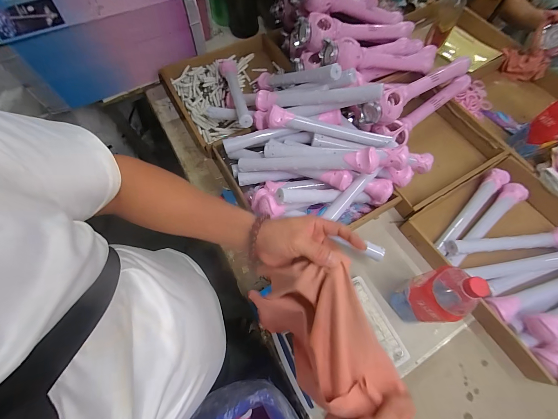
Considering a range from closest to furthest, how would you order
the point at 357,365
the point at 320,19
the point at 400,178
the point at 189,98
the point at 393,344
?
the point at 357,365, the point at 393,344, the point at 400,178, the point at 320,19, the point at 189,98

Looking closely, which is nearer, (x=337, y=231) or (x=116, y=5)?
(x=337, y=231)

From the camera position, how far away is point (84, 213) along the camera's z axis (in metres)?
0.258

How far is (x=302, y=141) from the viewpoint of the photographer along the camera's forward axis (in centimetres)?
64.9

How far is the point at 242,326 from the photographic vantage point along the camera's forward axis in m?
1.202

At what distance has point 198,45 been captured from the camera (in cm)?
83.4

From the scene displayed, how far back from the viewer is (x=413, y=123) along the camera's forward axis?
0.719m

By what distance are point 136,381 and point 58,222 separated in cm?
17.2

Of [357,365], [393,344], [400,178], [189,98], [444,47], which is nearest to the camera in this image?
[357,365]

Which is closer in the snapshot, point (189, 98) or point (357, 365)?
point (357, 365)

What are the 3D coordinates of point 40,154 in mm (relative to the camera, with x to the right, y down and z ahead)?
(-206, -47, 218)

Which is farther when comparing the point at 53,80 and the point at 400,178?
the point at 53,80

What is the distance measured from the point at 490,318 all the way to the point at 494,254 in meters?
0.168

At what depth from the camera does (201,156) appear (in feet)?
2.352

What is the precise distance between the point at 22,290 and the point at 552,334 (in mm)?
778

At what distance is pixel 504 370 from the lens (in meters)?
0.522

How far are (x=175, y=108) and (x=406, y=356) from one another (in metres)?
0.861

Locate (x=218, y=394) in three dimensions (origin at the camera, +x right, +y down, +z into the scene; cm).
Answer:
(-10.8, 32.7, 44.8)

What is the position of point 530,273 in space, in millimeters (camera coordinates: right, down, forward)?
(553, 141, 556)

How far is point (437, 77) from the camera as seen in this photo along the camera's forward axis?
0.704m

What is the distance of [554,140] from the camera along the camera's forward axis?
657 millimetres

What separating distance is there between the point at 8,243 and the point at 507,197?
90.3 centimetres

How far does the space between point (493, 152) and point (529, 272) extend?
34.0cm
